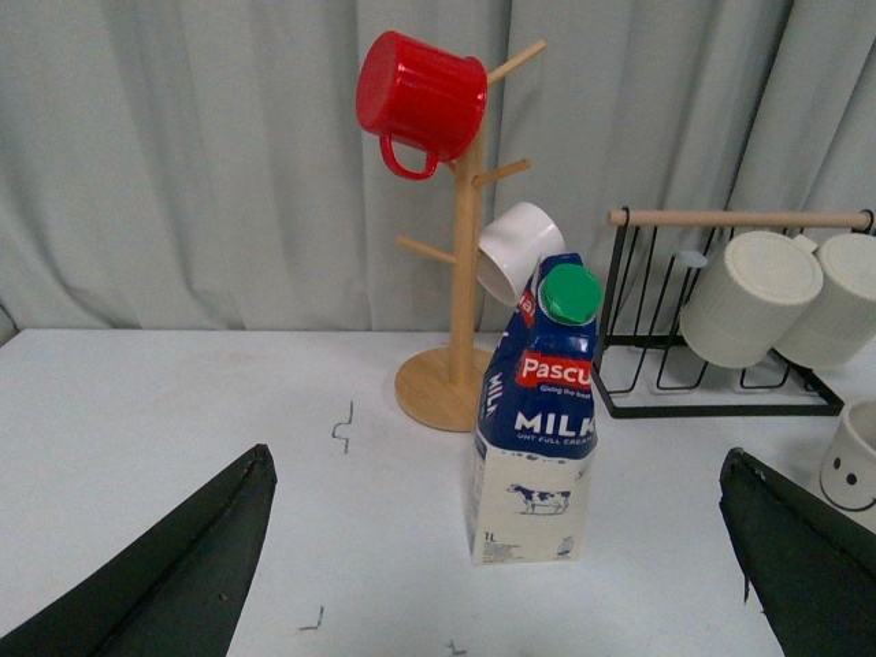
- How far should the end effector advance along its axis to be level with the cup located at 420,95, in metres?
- Close to 0.306m.
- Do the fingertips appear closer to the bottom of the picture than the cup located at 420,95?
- Yes.
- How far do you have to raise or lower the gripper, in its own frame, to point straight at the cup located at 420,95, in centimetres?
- Shift 2.9cm up.
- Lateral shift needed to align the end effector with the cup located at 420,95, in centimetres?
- Best guess: 1.9cm to the left.
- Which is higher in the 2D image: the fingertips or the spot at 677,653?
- In the 2D image, the fingertips appear higher than the spot at 677,653.
